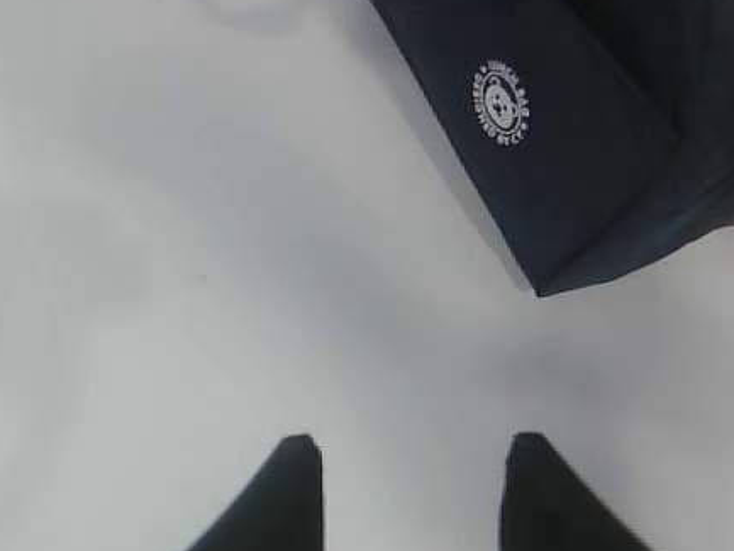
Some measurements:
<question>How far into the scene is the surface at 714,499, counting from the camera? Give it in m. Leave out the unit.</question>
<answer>0.350</answer>
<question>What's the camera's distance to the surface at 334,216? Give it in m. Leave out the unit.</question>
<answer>0.385</answer>
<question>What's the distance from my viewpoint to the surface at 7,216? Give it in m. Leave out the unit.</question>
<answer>0.377</answer>
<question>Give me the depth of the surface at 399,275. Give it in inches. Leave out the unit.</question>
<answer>14.8</answer>
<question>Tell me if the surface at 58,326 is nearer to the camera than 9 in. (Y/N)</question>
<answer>N</answer>
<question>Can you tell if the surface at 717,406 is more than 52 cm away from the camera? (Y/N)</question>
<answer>N</answer>
